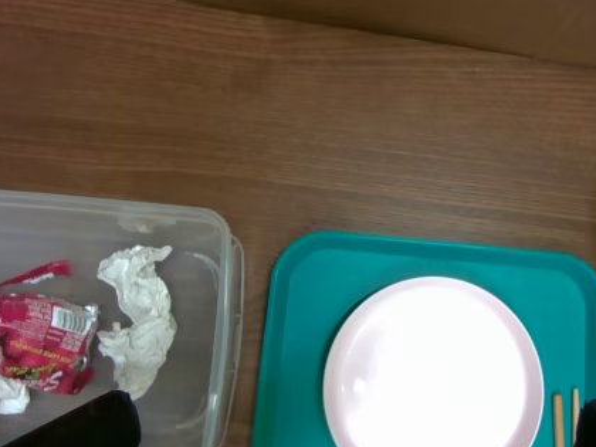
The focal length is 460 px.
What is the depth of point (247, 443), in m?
0.388
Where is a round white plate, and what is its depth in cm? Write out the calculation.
Position in the image: (432, 379)
Edges: (324, 391), (542, 391)
Apparent size = 542 - 324 = 218 px
True size ≈ 18.5 cm
Depth = focal length × true size / apparent size = 460 × 18.5 / 218 = 39.0 cm
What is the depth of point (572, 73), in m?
0.463
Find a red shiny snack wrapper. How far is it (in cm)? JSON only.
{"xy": [24, 331], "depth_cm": 36.6}
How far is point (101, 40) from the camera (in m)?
0.433
